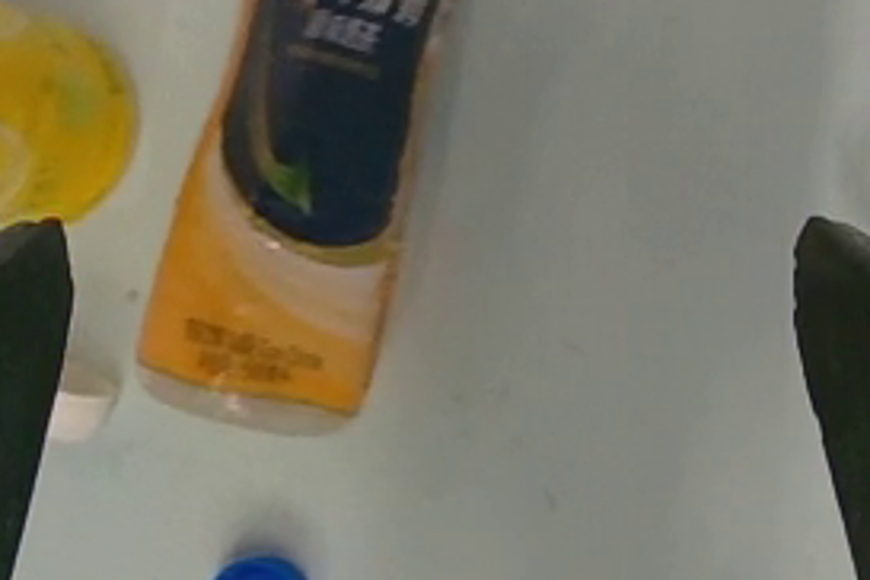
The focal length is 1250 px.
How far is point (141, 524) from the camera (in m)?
0.380
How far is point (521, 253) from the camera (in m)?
0.354
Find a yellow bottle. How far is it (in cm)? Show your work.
Pixel: (285, 240)
Edge pixels: (243, 18), (428, 66)
Apparent size = sqrt((428 - 243)^2 + (66 - 18)^2) = 191 px
Actual size: about 5.1 cm
Depth = focal length * actual size / apparent size = 1250 * 5.1 / 191 = 33.4 cm
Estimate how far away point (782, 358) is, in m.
0.328
